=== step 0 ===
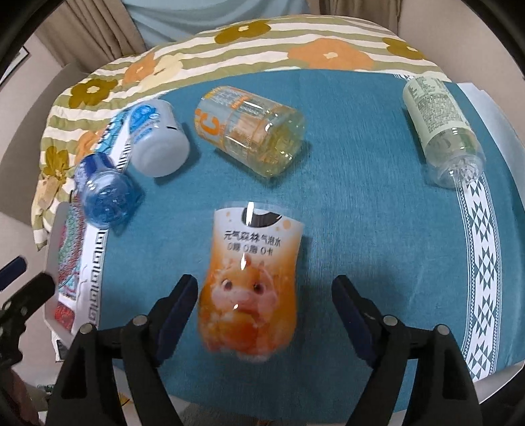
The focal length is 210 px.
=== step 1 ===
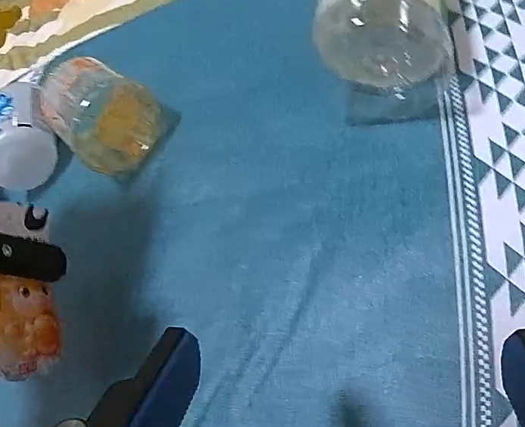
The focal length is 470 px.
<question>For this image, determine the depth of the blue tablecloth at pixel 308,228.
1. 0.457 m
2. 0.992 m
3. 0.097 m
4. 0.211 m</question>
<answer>4</answer>
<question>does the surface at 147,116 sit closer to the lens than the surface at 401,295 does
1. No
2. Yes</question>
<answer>1</answer>
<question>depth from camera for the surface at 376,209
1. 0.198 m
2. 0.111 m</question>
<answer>1</answer>
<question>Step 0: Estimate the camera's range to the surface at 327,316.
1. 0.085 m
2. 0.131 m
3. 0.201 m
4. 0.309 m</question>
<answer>2</answer>
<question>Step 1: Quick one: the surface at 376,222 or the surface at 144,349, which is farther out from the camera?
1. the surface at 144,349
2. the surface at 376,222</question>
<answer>1</answer>
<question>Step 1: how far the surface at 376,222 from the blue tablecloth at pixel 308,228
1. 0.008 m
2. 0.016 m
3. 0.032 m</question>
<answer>3</answer>
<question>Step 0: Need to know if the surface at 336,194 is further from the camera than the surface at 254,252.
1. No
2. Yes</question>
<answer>2</answer>
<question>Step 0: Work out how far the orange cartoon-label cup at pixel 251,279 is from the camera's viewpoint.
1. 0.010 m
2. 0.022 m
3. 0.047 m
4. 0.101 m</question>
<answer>4</answer>
